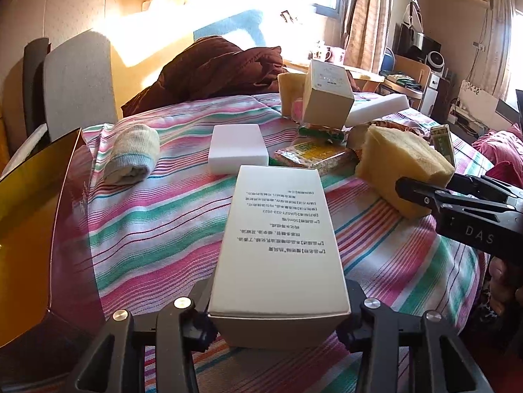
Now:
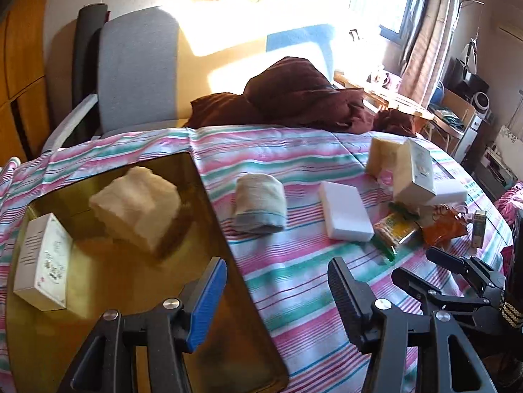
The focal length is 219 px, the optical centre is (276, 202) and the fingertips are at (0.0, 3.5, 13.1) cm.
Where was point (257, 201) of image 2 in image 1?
[121, 147]
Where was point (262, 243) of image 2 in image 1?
[129, 191]
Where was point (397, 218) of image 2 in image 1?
[314, 144]
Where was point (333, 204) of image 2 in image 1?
[218, 139]
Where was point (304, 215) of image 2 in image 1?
[188, 160]
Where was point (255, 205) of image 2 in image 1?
[118, 151]
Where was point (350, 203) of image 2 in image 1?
[243, 136]
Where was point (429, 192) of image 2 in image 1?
[343, 98]
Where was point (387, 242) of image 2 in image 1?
[294, 166]
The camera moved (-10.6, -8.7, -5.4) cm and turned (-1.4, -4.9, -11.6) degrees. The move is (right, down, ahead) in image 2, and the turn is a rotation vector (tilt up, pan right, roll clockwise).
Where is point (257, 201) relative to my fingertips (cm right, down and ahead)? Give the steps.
Match in image 1: (121, 147)
Lens distortion: too large to triangulate
Estimated depth ≈ 23.9 cm
Right of the camera = (x - centre x) · depth / focal length = (257 - 276) · 23.9 / 219 = -2.1 cm
Down from the camera = (y - centre y) · depth / focal length = (201 - 202) · 23.9 / 219 = -0.1 cm
From the fingertips = (right, down, depth) - fingertips = (-2.1, -0.1, 23.9) - (0.0, 3.5, 13.1) = (-2.1, -3.6, 10.8) cm
If I closed now, would that point be between the fingertips? no
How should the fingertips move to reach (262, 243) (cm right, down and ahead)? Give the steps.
Match in image 1: (129, 191)
Lens distortion: too large to triangulate
Estimated depth ≈ 24.1 cm
Right of the camera = (x - centre x) · depth / focal length = (262 - 276) · 24.1 / 219 = -1.5 cm
Down from the camera = (y - centre y) · depth / focal length = (243 - 202) · 24.1 / 219 = 4.5 cm
From the fingertips = (right, down, depth) - fingertips = (-1.5, 4.5, 24.1) - (0.0, 3.5, 13.1) = (-1.5, 1.0, 11.0) cm
If I closed now, would that point be between the fingertips? no
